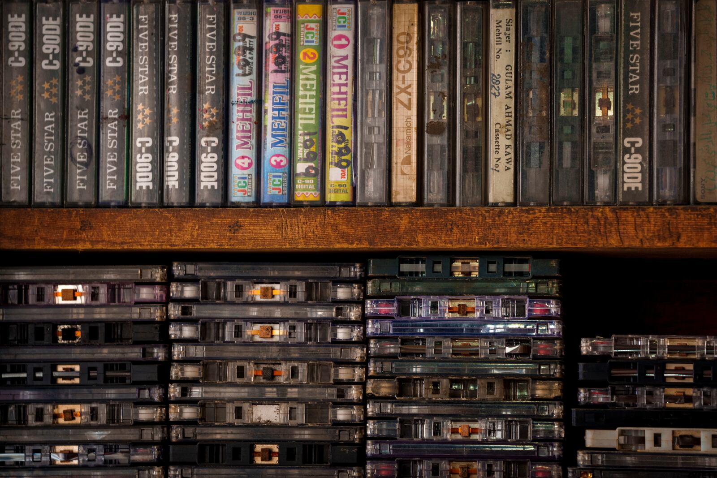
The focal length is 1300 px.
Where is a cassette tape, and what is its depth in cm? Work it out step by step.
Position in the image: (462, 307)
Edge pixels: (365, 307), (559, 307)
Size in the image = 559 - 365 = 194 px
Real size: about 9.9 cm
Distance = focal length * real size / size in the image = 1300 * 9.9 / 194 = 66.3 cm
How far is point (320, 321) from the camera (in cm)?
67.5
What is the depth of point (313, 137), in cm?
64.9
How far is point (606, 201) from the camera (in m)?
0.63
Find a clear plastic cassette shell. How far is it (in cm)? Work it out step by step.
Position in the image: (267, 372)
Edge pixels: (169, 372), (364, 373)
Size in the image = sqrt((364 - 169)^2 + (373 - 372)^2) = 195 px
Real size: about 10.1 cm
Distance = focal length * real size / size in the image = 1300 * 10.1 / 195 = 67.3 cm
